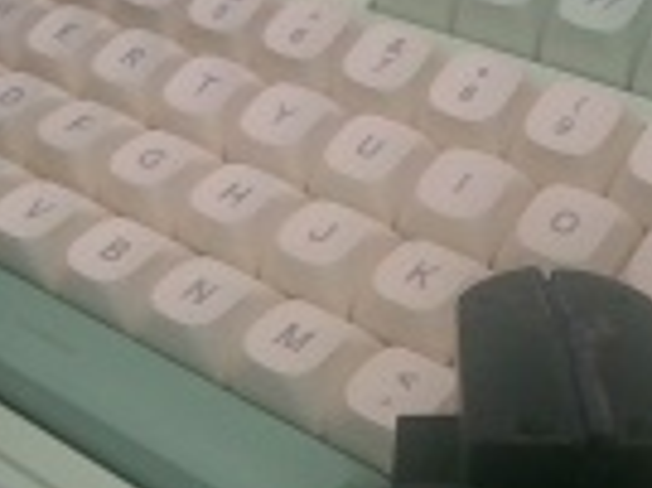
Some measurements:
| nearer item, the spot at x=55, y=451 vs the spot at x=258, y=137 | The spot at x=55, y=451 |
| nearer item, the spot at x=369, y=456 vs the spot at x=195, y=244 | The spot at x=369, y=456 |
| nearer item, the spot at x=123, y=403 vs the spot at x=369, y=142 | The spot at x=123, y=403 |
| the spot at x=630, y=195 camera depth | 6 inches |
